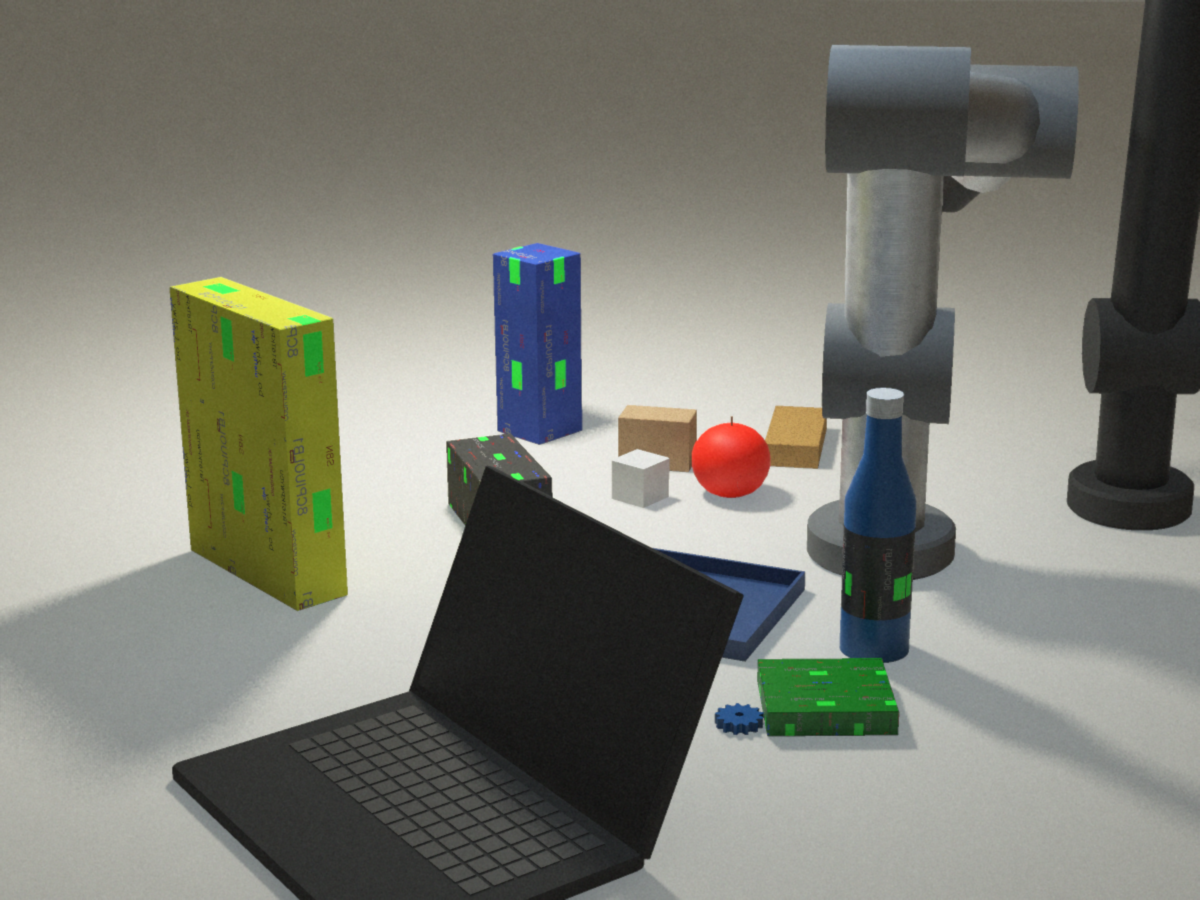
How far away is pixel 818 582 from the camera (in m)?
1.85

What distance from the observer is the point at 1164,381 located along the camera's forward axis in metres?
1.93

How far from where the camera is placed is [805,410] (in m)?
2.24

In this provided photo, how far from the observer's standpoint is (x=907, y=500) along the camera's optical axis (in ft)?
5.39

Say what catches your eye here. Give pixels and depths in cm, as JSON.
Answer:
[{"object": "gear", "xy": [739, 719], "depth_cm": 156.7}]

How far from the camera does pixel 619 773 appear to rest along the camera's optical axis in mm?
1403

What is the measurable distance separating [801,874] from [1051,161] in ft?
2.75

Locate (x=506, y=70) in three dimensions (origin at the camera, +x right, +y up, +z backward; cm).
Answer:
(-22.7, 92.1, -480.5)

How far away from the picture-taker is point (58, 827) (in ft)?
4.70

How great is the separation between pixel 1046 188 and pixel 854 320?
1.81 m

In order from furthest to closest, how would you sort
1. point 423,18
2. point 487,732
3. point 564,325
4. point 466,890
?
point 423,18 → point 564,325 → point 487,732 → point 466,890

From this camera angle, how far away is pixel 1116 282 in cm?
192.1

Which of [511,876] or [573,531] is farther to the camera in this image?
[573,531]

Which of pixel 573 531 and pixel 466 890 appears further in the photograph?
pixel 573 531

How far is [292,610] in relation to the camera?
1793mm

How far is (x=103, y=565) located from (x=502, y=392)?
52.9 centimetres

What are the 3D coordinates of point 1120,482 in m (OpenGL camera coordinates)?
(0.519, -0.032, -1.975)

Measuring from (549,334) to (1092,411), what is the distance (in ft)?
2.13
